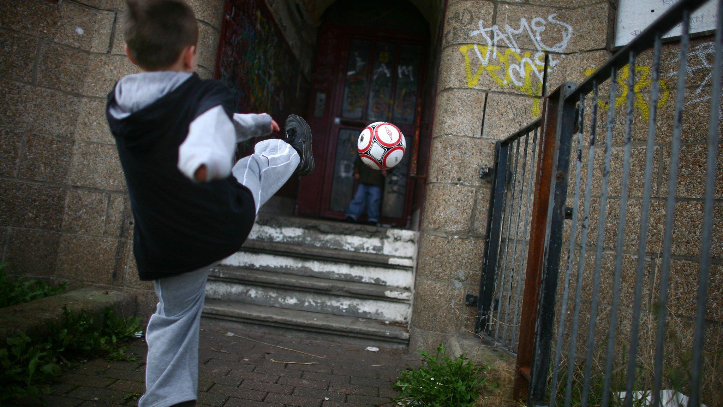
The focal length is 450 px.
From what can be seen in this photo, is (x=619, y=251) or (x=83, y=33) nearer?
(x=619, y=251)

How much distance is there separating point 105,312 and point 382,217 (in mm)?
3601

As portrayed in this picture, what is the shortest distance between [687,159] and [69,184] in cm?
431

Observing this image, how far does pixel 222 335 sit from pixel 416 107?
12.8 ft

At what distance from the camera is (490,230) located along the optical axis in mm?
3217

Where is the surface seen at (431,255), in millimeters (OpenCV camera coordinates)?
(533, 396, 3418)

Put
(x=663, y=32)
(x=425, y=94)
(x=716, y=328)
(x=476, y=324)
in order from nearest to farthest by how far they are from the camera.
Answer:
(x=663, y=32)
(x=716, y=328)
(x=476, y=324)
(x=425, y=94)

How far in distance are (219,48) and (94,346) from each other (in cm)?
237

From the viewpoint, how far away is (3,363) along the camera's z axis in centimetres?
198

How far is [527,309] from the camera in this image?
6.77 feet

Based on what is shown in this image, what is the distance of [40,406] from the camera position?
6.36 ft

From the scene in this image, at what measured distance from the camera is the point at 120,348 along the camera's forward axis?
2688 mm

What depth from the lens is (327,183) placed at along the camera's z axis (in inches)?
239

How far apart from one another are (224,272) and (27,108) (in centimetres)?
187

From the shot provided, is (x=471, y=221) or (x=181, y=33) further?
(x=471, y=221)

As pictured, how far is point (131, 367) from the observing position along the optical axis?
2.49 meters

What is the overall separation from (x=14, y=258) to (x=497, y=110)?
372 cm

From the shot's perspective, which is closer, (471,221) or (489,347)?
(489,347)

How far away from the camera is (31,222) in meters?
3.32

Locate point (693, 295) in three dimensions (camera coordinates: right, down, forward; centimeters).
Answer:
(198, 55, 268)

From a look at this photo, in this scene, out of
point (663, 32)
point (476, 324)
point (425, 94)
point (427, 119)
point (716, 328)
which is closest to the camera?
point (663, 32)

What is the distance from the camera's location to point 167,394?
1.62 m

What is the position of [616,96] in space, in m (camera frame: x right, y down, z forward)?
(1.84, -0.77, 3.24)
